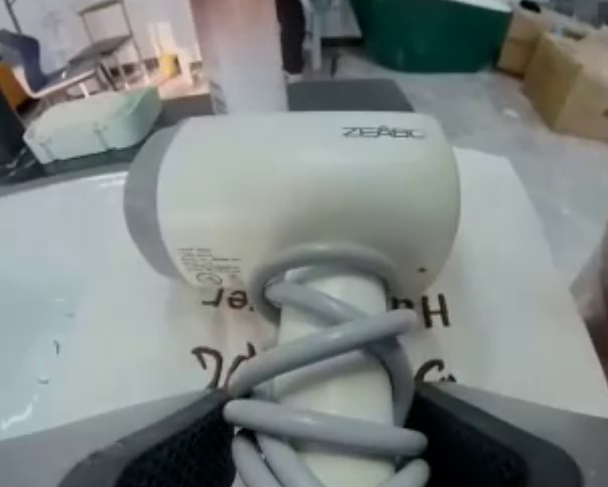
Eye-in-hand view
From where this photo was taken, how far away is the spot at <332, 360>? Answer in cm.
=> 9.8 cm
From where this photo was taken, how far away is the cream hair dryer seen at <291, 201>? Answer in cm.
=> 10.5 cm
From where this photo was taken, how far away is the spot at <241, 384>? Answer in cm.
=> 9.7 cm
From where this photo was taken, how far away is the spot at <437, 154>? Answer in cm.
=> 10.5 cm
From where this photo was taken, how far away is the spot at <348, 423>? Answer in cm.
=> 8.3 cm
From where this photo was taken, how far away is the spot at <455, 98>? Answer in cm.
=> 171.9 cm
